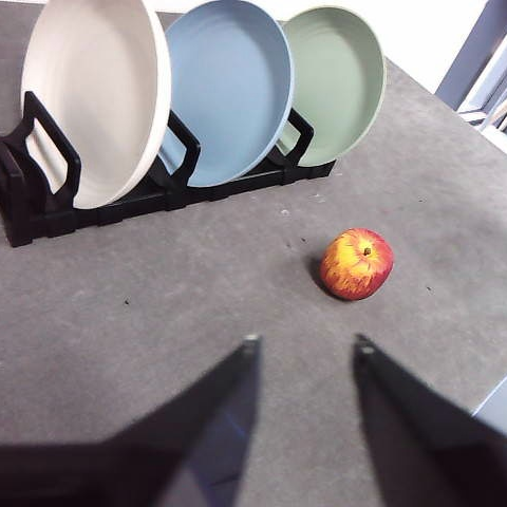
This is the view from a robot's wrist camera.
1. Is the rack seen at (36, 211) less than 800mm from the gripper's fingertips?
yes
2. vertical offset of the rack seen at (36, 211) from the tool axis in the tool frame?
38mm down
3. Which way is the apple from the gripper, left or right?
right
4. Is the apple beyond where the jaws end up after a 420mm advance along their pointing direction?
no
